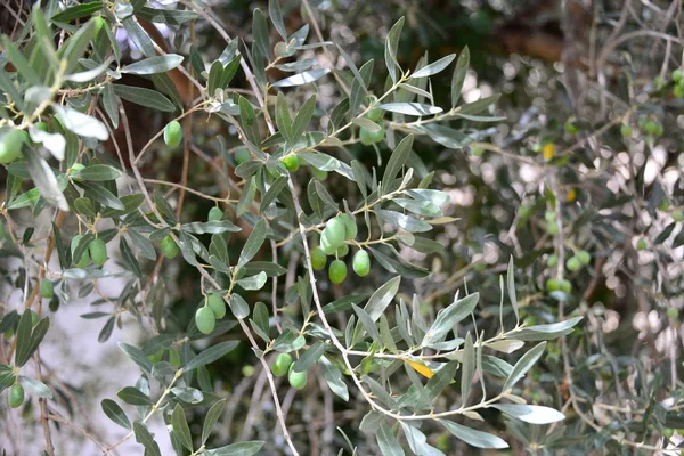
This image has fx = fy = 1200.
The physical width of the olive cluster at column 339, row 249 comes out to 4 centimeters.
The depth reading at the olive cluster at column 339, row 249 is 99 centimeters.
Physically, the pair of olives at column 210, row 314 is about 3 centimeters in length.
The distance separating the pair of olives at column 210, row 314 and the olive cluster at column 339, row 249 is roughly 12 centimeters.
